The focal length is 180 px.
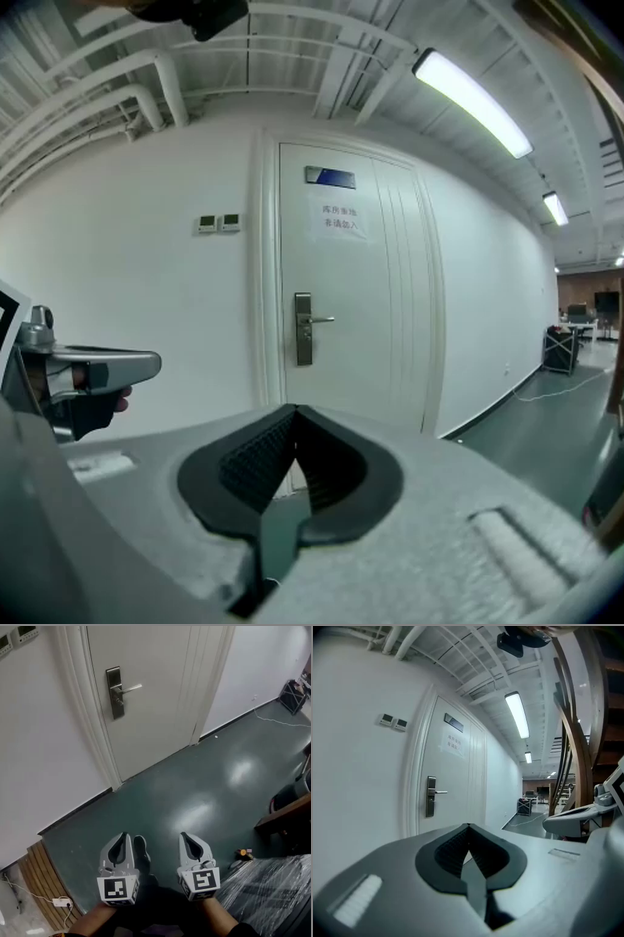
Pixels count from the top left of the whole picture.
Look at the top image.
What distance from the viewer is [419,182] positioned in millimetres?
1003

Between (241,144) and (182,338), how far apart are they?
1028mm

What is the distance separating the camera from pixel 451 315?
1069 millimetres

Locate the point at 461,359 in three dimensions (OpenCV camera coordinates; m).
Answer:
(1.068, 0.339, 1.111)

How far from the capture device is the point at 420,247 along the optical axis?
997 mm

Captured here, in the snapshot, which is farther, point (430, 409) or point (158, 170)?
point (430, 409)

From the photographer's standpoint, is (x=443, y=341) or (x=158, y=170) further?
(x=443, y=341)

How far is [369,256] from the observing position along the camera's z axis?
2.986ft

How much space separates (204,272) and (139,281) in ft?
1.06

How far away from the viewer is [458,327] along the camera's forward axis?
43.05 inches

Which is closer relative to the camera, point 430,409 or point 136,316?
point 136,316

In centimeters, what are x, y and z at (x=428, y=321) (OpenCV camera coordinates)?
(69.3, 6.1, 101.0)

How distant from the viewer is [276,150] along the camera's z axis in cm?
77.8

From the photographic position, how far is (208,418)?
71.2cm

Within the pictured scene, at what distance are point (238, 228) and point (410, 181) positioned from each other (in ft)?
3.71

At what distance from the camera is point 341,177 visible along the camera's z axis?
34.37 inches

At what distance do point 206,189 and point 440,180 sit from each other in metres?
1.59
